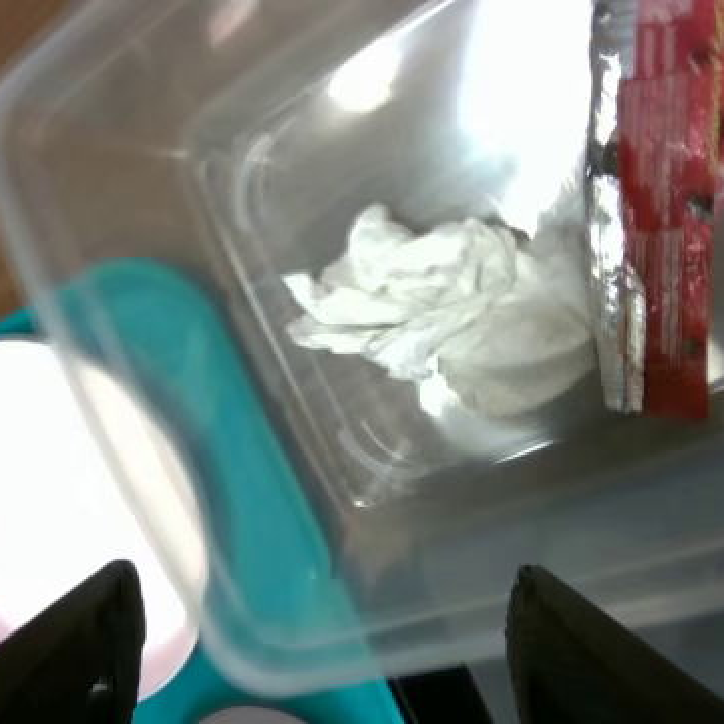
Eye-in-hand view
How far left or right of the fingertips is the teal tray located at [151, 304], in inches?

left by 2.4 inches

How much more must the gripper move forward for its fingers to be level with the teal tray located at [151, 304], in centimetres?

approximately 14.2 centimetres

